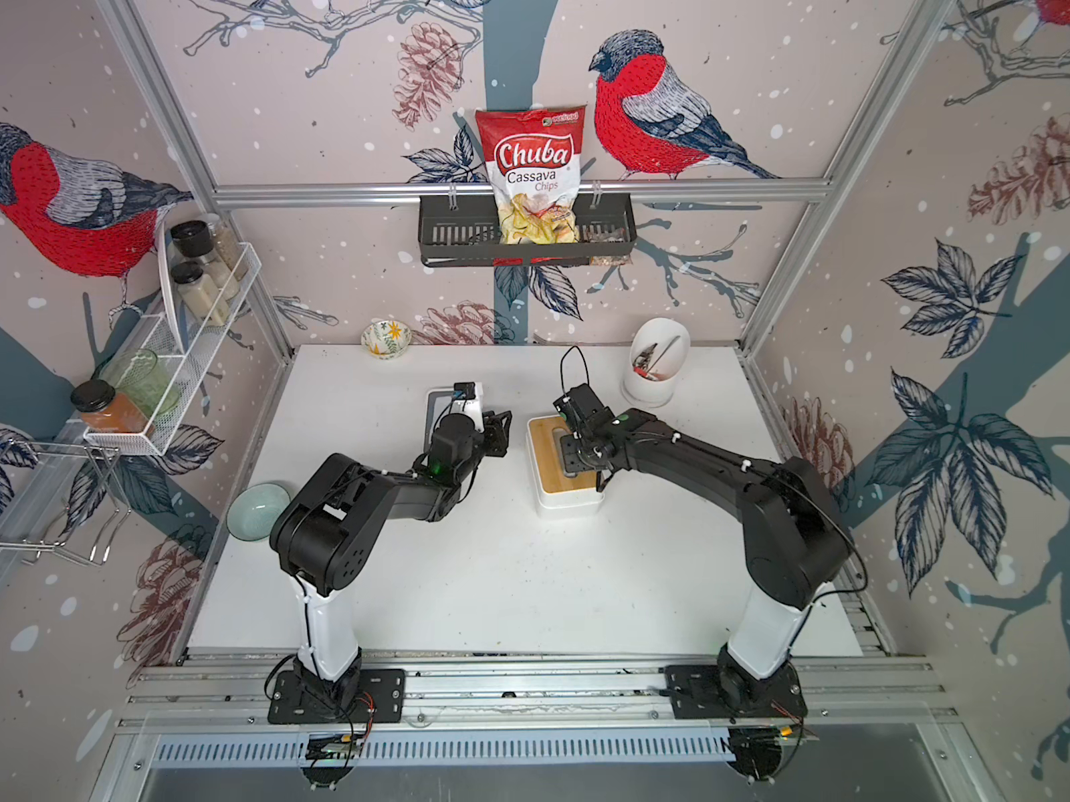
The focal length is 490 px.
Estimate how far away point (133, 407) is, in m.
0.649
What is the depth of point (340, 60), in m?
0.801
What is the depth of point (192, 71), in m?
0.791
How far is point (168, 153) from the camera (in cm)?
84.9
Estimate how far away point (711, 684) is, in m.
0.745
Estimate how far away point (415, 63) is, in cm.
80.5
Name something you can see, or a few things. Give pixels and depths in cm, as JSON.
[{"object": "aluminium horizontal frame bar", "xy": [707, 192], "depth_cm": 96.1}, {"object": "floral ceramic bowl", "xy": [384, 339], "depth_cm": 122.3}, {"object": "green glass cup", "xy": [137, 375], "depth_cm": 71.3}, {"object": "white utensil holder cup", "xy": [660, 350], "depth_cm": 105.7}, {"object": "aluminium base rail", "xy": [218, 693], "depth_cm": 75.7}, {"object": "orange jar black lid", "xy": [102, 408], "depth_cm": 60.0}]
